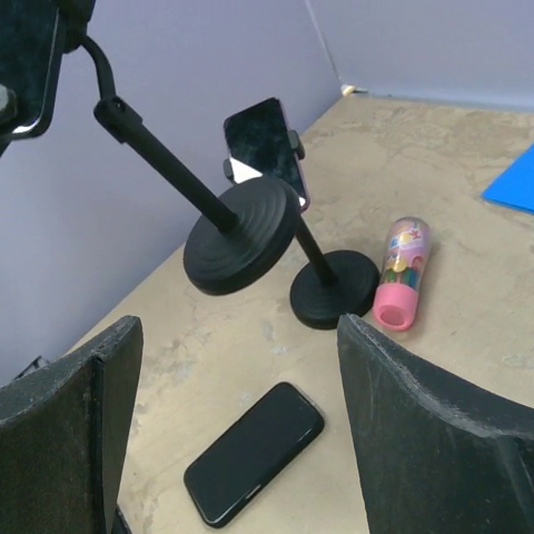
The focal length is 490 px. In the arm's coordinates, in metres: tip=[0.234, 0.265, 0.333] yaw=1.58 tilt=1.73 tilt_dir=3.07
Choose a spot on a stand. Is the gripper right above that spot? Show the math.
Stand: at (244, 228)
Going straight down, the gripper lands: below the image
Offset right in the image ≈ -0.049 m
Offset up in the image ≈ 0.199 m
Image right, in the arm's axes = (cos(yaw), sin(yaw)) = (cos(1.58), sin(1.58)) = (-0.009, 1.000)
Image up, in the arm's axes = (-sin(yaw), cos(yaw)) = (-1.000, -0.009)
Move = offset right × image right + offset up × image up = -0.049 × (-0.009, 1.000) + 0.199 × (-1.000, -0.009) = (-0.199, -0.051) m
Goal = tip + move = (0.234, 0.265) + (-0.199, -0.051) = (0.035, 0.214) m
Distance to move = √((-0.199)² + (-0.051)²) = 0.205 m
Lined up (within 0.02 m)? 0.205 ≥ 0.02, so no
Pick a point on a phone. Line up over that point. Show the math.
Phone: at (237, 466)
Going straight down, the gripper lands: below the image
Offset right in the image ≈ -0.168 m
Offset up in the image ≈ 0.135 m
Image right, in the arm's axes = (cos(yaw), sin(yaw)) = (cos(1.58), sin(1.58)) = (-0.009, 1.000)
Image up, in the arm's axes = (-sin(yaw), cos(yaw)) = (-1.000, -0.009)
Move = offset right × image right + offset up × image up = -0.168 × (-0.009, 1.000) + 0.135 × (-1.000, -0.009) = (-0.133, -0.169) m
Goal = tip + move = (0.234, 0.265) + (-0.133, -0.169) = (0.101, 0.096) m
Distance to move = √((-0.133)² + (-0.169)²) = 0.215 m
Lined up already (within 0.02 m)? 0.215 ≥ 0.02, so no
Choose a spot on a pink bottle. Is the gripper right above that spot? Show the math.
Pink bottle: at (407, 239)
Going straight down, the gripper lands: below the image
Offset right in the image ≈ 0.061 m
Offset up in the image ≈ 0.317 m
Image right, in the arm's axes = (cos(yaw), sin(yaw)) = (cos(1.58), sin(1.58)) = (-0.009, 1.000)
Image up, in the arm's axes = (-sin(yaw), cos(yaw)) = (-1.000, -0.009)
Move = offset right × image right + offset up × image up = 0.061 × (-0.009, 1.000) + 0.317 × (-1.000, -0.009) = (-0.318, 0.058) m
Goal = tip + move = (0.234, 0.265) + (-0.318, 0.058) = (-0.084, 0.323) m
Distance to move = √((-0.318)² + 0.058²) = 0.323 m
Lined up (within 0.02 m)? 0.323 ≥ 0.02, so no
